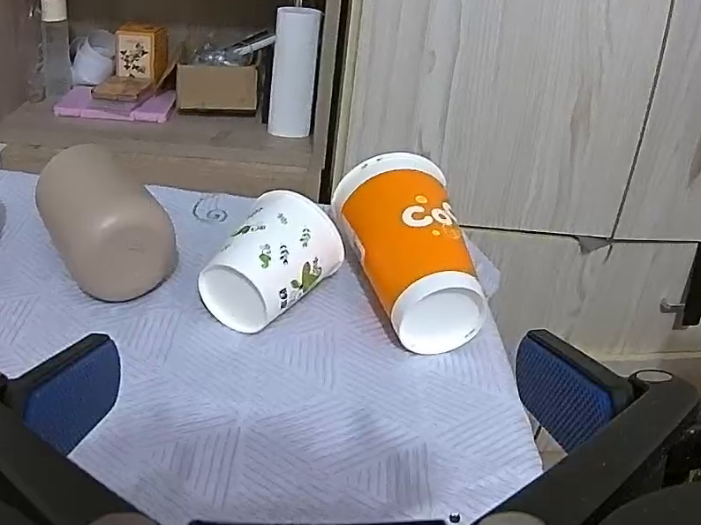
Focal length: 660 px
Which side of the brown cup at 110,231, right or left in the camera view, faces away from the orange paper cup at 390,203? left
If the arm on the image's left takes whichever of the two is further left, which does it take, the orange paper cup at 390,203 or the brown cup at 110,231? the brown cup
